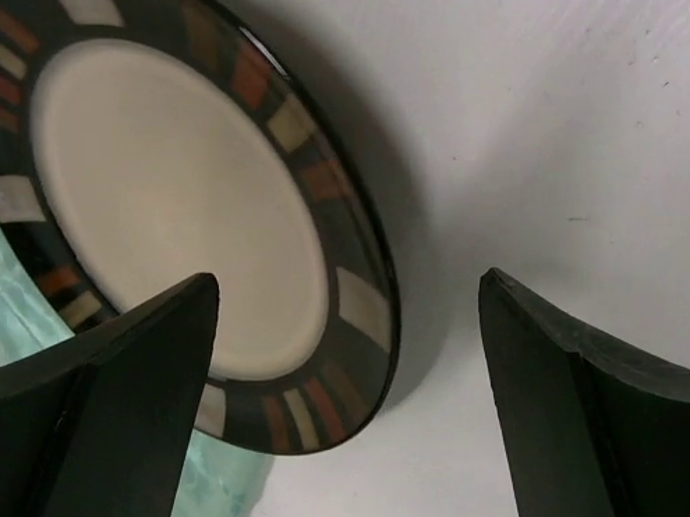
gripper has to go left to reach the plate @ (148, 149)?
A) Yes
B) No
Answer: A
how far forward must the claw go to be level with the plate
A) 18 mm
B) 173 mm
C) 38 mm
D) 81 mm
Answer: D
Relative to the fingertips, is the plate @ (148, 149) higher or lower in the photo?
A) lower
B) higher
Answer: B
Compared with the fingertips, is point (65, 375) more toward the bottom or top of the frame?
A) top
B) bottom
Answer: B
